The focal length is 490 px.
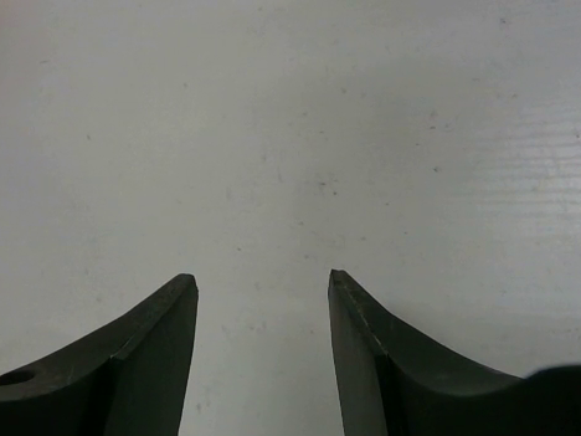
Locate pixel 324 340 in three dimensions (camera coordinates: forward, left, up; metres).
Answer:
(0.209, -0.014, -0.052)

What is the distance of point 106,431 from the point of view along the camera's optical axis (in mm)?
73

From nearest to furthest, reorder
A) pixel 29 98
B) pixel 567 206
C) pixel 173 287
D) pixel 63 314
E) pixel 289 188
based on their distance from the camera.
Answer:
1. pixel 173 287
2. pixel 567 206
3. pixel 289 188
4. pixel 63 314
5. pixel 29 98

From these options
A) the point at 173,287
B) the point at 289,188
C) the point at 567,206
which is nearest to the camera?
the point at 173,287

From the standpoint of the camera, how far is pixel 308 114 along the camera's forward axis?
0.220 metres

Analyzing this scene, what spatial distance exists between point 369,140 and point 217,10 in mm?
116

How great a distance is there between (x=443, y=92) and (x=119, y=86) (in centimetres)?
18.8

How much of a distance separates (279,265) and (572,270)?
0.374 ft

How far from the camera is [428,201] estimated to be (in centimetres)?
19.0

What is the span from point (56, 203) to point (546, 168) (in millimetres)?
274

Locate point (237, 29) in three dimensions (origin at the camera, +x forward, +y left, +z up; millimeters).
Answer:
(247, 27, 95)

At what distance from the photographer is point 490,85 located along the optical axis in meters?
0.183

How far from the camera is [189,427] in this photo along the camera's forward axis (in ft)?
0.795

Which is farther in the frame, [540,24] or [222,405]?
[222,405]

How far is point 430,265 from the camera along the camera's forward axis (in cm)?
18.9

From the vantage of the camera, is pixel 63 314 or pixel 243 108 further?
pixel 63 314

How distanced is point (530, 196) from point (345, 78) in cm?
8.9

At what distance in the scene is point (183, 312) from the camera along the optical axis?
12.7 centimetres

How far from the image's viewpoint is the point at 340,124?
0.695 ft

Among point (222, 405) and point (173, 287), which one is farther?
point (222, 405)

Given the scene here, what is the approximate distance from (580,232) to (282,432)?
146 millimetres

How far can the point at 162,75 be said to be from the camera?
271 mm

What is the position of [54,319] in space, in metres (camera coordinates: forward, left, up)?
(0.300, 0.147, -0.063)
